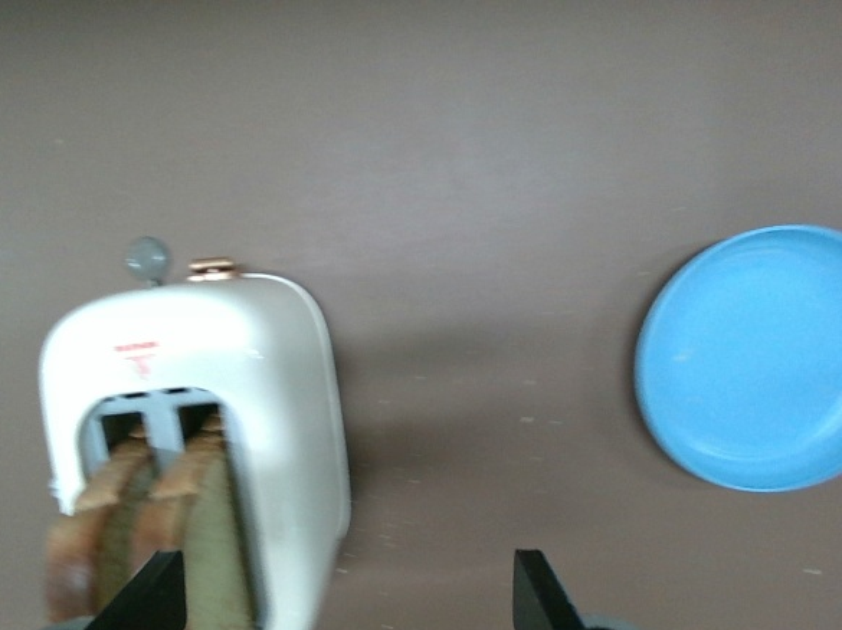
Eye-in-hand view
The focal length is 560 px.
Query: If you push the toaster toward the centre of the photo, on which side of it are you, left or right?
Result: left
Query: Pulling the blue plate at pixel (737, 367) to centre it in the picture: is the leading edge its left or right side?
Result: left
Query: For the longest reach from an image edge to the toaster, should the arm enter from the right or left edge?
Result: right
